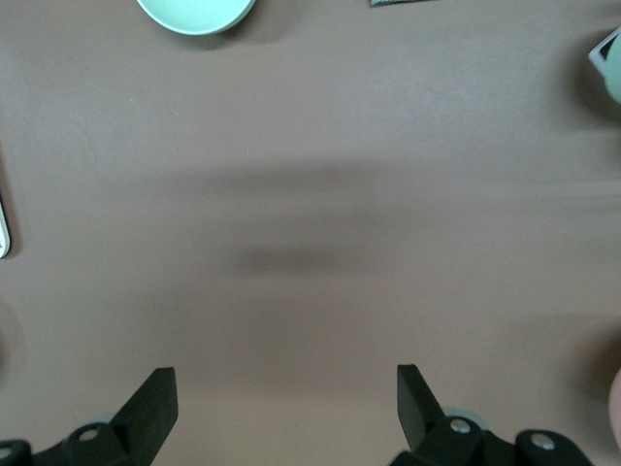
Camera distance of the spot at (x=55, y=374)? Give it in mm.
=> 571 mm.
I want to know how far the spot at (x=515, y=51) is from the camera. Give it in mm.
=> 359 mm.
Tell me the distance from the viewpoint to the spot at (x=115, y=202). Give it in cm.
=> 47.6 cm.
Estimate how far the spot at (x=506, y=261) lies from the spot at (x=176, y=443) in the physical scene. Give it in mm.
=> 535 mm.
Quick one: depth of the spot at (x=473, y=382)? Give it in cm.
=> 45.9 cm.
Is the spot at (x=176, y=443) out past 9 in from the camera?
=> Yes.
